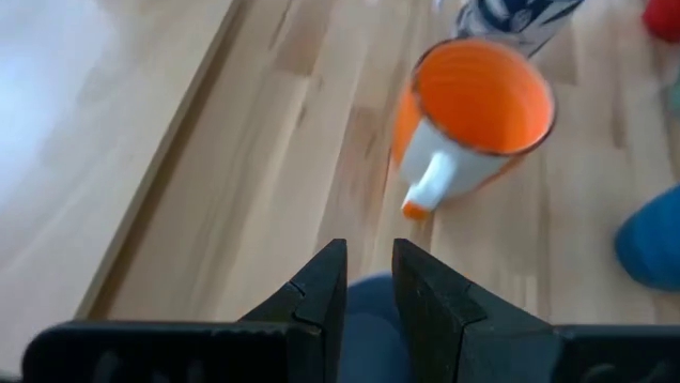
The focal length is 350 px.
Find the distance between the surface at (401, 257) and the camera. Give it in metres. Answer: 0.091
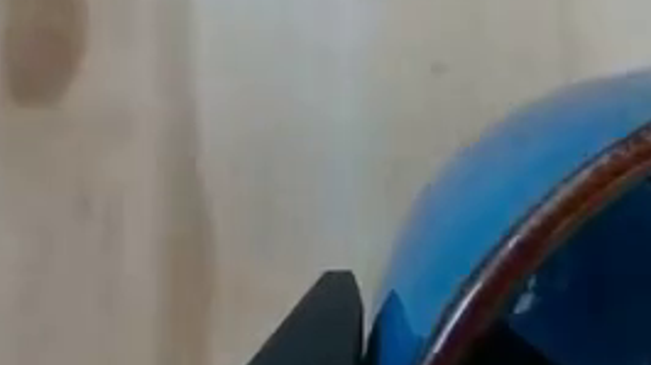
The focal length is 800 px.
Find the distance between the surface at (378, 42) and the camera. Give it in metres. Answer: 0.169
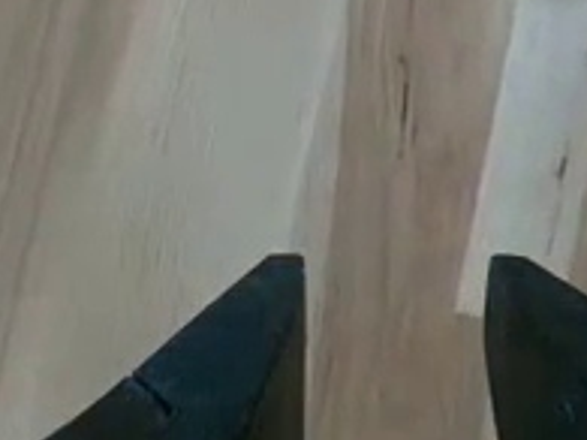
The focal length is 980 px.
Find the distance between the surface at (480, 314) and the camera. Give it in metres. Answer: 0.238
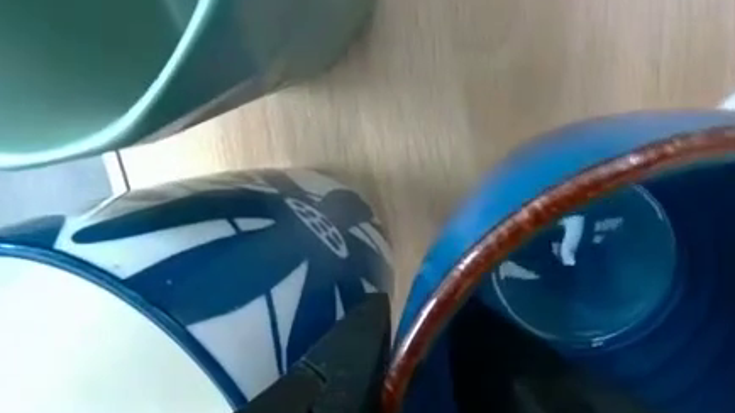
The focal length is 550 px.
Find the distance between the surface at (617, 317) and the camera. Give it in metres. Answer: 0.141
